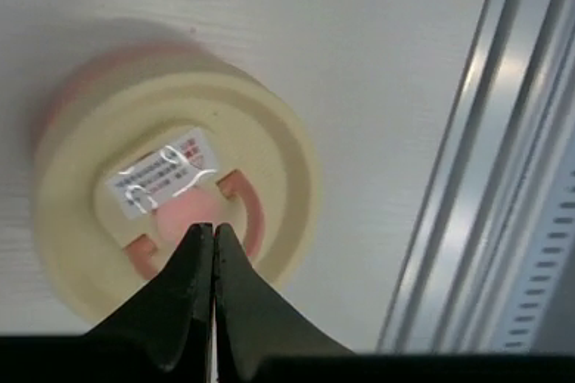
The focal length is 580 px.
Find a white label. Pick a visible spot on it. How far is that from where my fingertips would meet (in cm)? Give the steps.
Where the fingertips would meet: at (210, 237), depth ≈ 14.9 cm
White label: at (142, 187), depth ≈ 20.9 cm
Forward = object depth - fingertip depth = 20.9 - 14.9 = 6.0 cm
Right of the fingertips ≈ -2.4 cm
Down from the fingertips ≈ -1.0 cm
Distance = √(forward² + right² + down²) = √(6.0² + (-2.4)² + (-1.0)²) = 6.5 cm
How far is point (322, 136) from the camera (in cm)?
30.2
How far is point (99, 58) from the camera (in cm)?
25.3
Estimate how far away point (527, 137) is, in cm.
34.3
